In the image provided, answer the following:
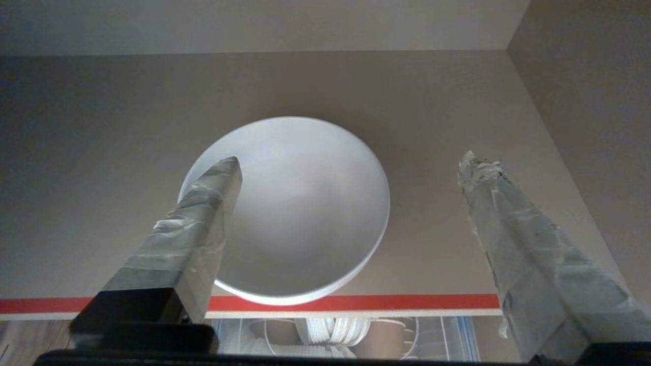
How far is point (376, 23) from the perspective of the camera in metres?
0.333

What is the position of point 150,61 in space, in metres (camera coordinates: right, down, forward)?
(-0.191, -0.134, 0.352)

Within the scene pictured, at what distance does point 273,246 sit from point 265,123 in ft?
0.266

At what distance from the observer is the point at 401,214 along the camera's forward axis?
0.816 ft

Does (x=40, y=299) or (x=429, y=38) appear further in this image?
(x=429, y=38)

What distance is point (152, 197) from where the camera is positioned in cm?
25.7

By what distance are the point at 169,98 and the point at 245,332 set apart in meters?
0.282

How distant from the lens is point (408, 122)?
0.991ft

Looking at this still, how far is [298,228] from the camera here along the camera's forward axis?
0.221 meters

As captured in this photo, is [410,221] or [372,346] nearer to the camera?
[410,221]

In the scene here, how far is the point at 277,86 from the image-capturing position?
0.329 meters

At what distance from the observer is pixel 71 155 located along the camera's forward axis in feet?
0.923

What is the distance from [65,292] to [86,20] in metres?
0.271

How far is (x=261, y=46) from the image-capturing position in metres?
0.352

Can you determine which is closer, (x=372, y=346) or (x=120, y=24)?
(x=120, y=24)

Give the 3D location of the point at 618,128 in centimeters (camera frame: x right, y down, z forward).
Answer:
(19.2, -3.7, 21.2)

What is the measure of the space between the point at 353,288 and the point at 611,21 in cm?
24.9
